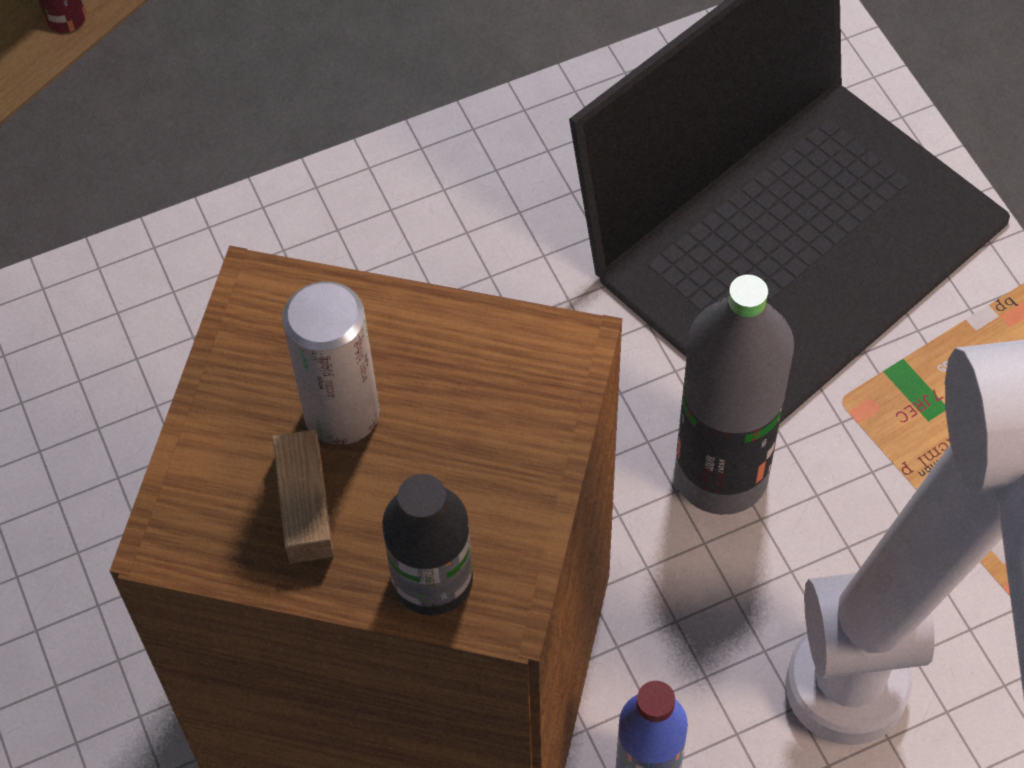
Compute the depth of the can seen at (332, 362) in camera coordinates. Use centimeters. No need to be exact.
129 cm
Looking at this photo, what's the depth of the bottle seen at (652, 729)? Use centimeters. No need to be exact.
158 cm
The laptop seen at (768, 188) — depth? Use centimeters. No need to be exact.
201 cm
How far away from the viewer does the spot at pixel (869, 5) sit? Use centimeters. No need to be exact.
331 cm
